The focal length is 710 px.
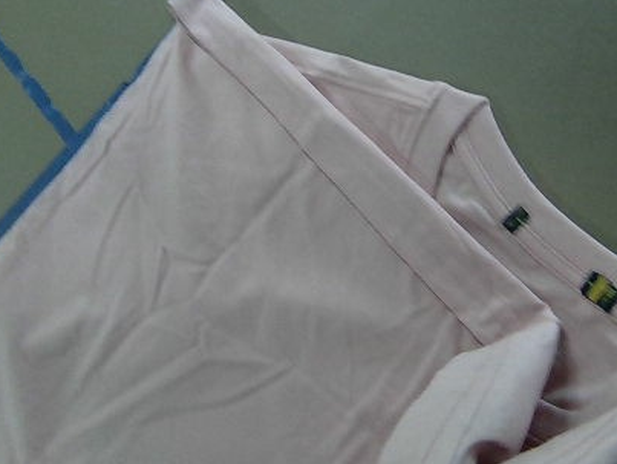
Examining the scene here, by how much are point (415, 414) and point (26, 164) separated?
0.299 m

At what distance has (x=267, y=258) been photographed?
0.378 meters

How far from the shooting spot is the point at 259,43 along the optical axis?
15.08 inches

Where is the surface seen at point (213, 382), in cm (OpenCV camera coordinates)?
(-5.0, 8.0, 38.8)

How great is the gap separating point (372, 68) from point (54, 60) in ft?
0.666

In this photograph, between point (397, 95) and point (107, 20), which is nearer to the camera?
point (397, 95)

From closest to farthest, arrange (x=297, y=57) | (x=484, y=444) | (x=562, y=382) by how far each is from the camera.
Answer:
1. (x=484, y=444)
2. (x=562, y=382)
3. (x=297, y=57)

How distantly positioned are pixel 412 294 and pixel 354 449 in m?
0.083

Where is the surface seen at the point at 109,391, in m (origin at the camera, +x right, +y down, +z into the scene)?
(-0.111, 0.089, 0.411)

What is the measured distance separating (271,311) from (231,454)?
0.077 meters

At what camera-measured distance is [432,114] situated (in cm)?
34.8

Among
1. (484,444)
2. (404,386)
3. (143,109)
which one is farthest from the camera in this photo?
(143,109)

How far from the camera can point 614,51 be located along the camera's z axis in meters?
0.317

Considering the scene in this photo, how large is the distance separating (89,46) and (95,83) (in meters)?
0.023

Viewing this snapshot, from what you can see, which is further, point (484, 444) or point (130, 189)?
point (130, 189)

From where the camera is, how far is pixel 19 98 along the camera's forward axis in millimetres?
443

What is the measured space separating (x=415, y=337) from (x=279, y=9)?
0.188 m

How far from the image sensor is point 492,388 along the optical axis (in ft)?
0.811

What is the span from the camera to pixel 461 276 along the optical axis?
338 millimetres

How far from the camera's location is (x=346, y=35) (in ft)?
1.199

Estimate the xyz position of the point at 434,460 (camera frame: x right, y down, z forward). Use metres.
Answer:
(0.040, 0.072, 0.228)

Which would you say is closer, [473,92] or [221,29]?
[473,92]

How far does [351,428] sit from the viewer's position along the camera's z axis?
361mm
